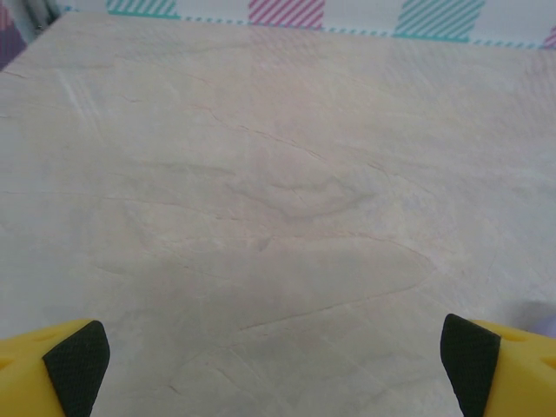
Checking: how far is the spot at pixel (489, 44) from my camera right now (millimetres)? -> 382 mm.
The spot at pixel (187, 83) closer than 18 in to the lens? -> Yes.
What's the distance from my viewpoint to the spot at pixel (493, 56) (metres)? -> 0.364 m.
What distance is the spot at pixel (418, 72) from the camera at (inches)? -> 13.2 in.
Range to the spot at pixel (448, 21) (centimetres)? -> 38.5 cm.
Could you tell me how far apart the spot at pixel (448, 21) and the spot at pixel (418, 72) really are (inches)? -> 4.3 in.
